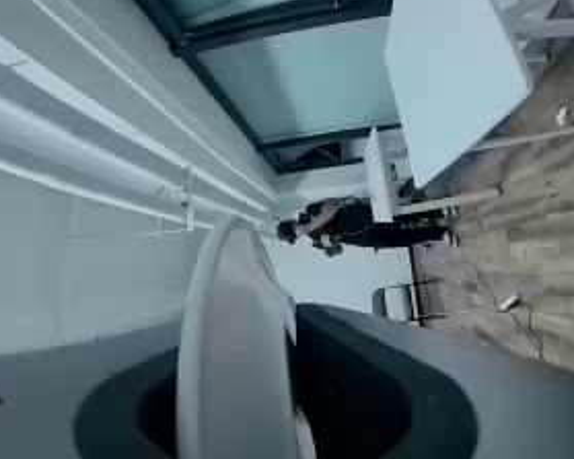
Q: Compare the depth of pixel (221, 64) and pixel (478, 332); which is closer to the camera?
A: pixel (221, 64)
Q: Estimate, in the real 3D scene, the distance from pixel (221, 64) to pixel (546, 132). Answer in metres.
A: around 1.69 meters
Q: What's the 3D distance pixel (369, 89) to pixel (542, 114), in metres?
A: around 1.23 meters
